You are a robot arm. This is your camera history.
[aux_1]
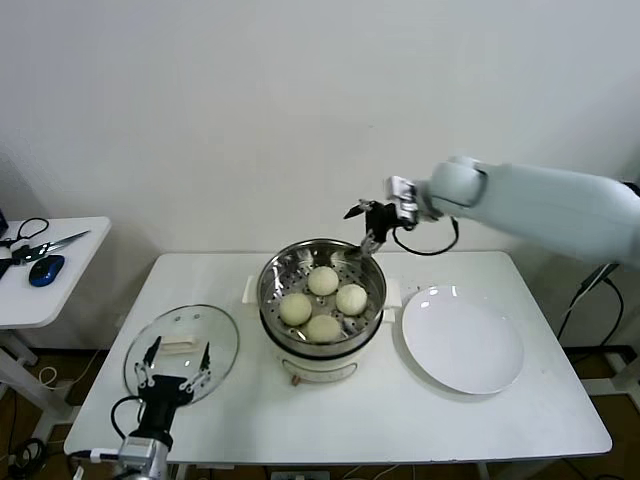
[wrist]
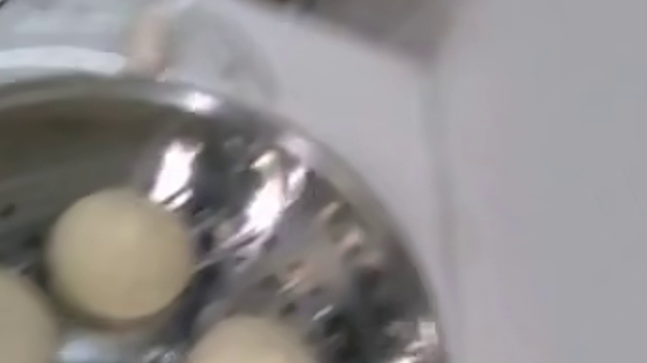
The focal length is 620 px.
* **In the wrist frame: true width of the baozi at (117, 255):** 75 mm
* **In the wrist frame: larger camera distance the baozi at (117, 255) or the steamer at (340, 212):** The steamer
